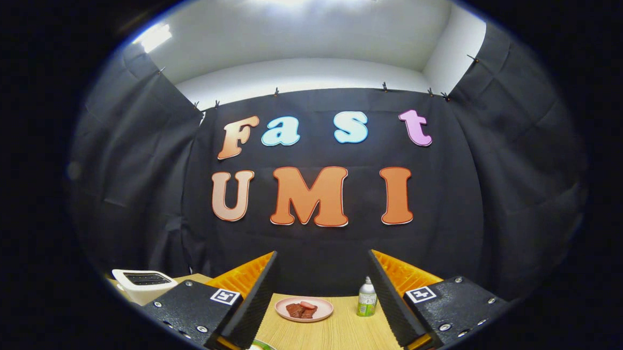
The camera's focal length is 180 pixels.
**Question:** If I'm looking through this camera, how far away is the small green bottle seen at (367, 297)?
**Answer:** 34.6 cm

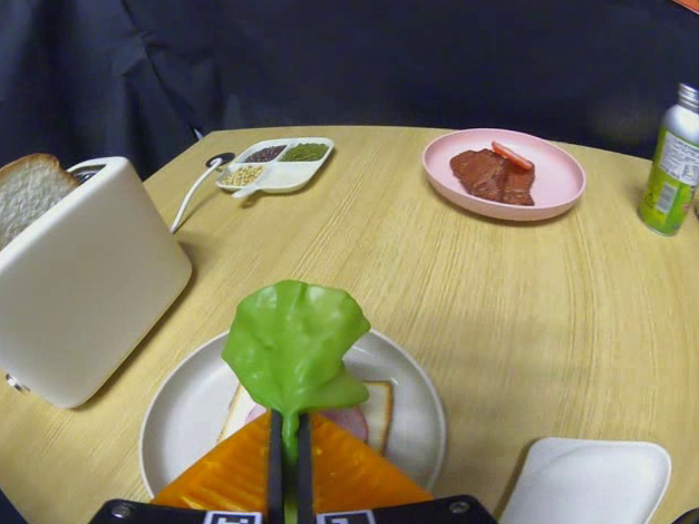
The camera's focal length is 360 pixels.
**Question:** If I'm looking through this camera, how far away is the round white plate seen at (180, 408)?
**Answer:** 21.7 cm

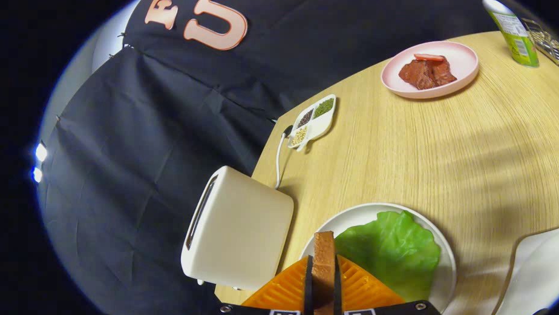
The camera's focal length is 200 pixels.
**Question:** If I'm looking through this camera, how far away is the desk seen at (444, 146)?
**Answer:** 17.9 cm

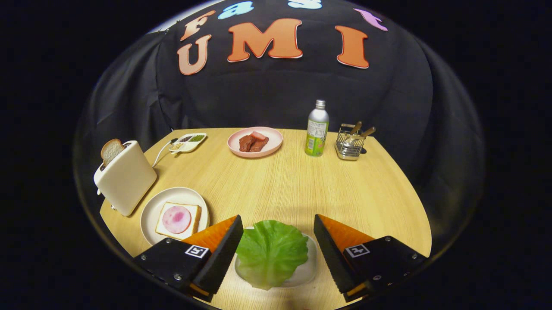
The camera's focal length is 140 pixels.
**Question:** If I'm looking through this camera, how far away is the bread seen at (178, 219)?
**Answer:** 20.2 cm

